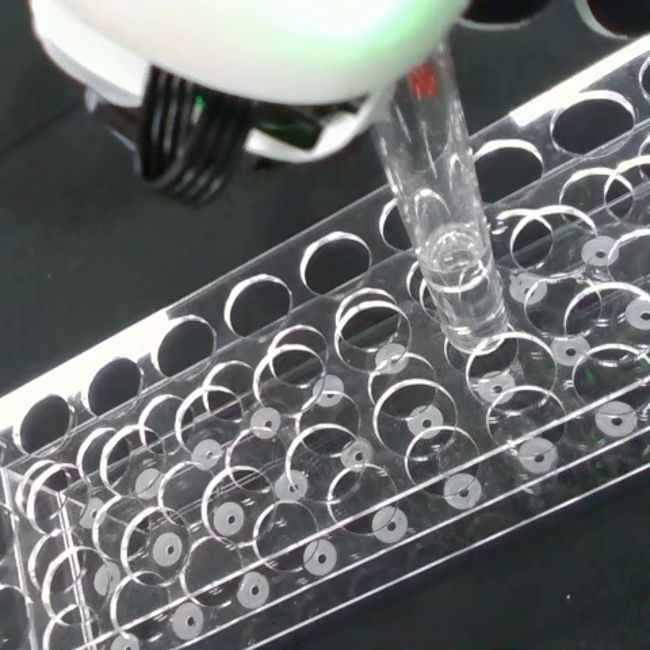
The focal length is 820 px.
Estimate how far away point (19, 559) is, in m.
0.255
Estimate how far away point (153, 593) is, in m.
0.260
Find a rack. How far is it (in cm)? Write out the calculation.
Position in the image: (230, 501)
Opposite edges: (250, 263), (421, 570)
Span in the image = sqrt((421 - 250)**2 + (570 - 263)**2) = 351 px
True span ~ 10.2 cm
Depth = focal length * true span / span in the image = 820 * 10.2 / 351 = 23.8 cm
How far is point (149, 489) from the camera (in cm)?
27.1
